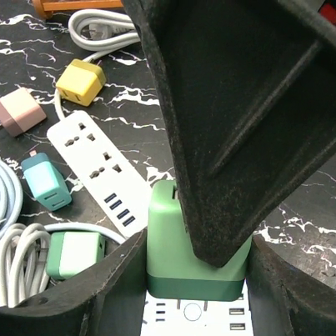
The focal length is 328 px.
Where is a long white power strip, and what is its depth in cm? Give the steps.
Location: (99, 171)
Endpoints: (86, 186), (124, 156)
Size in the image = √((124 − 86)² + (186 − 156)²) = 48 px
True size ≈ 4.8 cm
Depth = focal length × true size ÷ size in the image = 328 × 4.8 ÷ 48 = 32.8 cm
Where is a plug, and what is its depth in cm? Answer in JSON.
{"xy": [196, 249], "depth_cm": 11.3}
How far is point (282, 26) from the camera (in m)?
0.074
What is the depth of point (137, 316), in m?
0.119
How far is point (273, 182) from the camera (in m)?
0.093
